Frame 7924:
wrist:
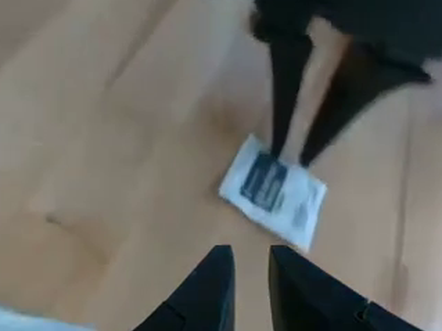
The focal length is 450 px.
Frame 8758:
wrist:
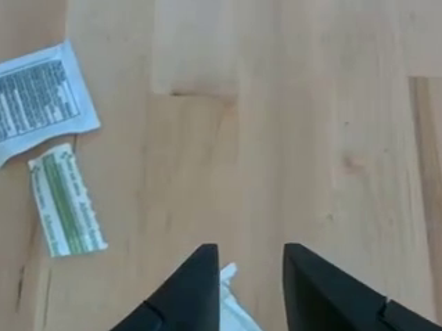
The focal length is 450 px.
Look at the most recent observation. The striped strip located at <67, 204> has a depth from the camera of 20.7 cm.
